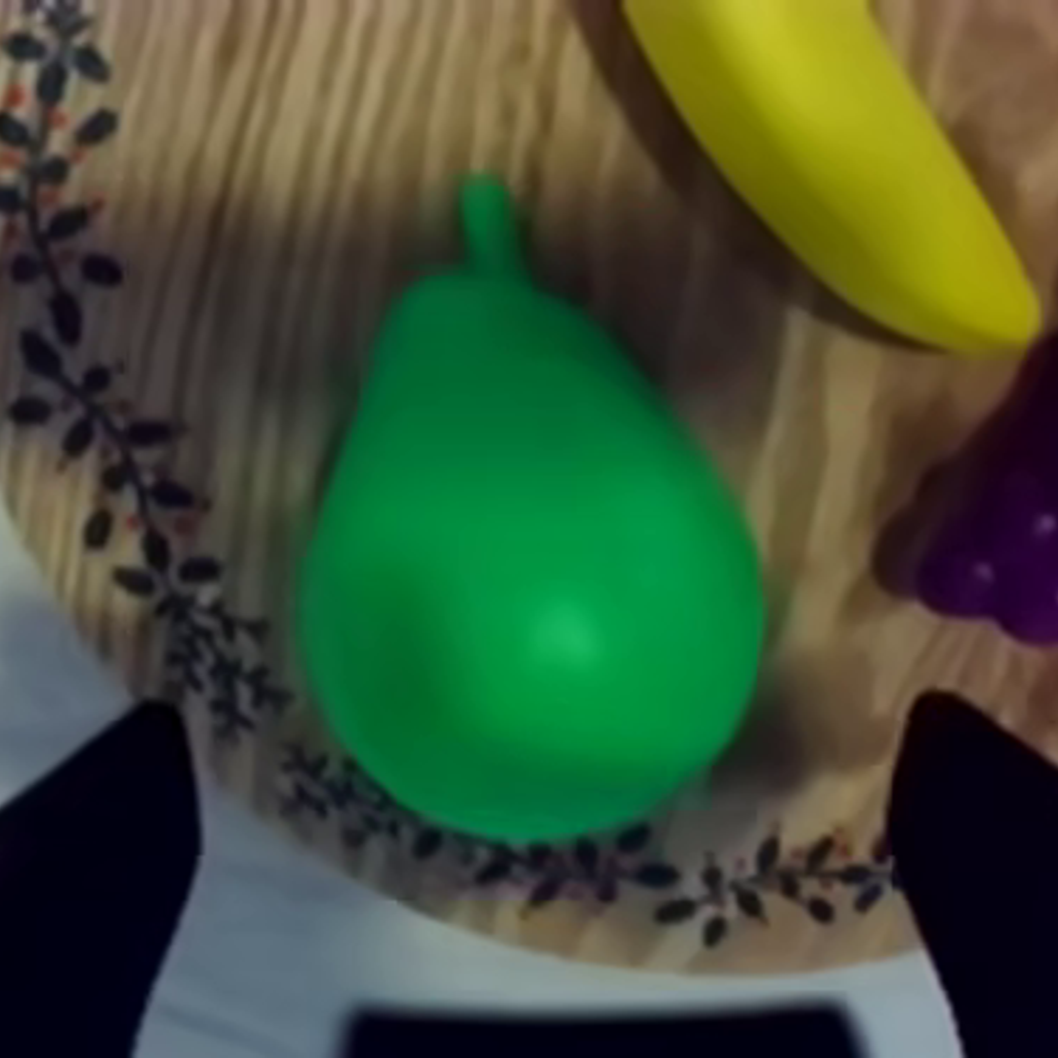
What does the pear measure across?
6.6 centimetres
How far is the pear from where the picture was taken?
13.6 centimetres
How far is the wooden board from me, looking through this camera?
16.9 centimetres
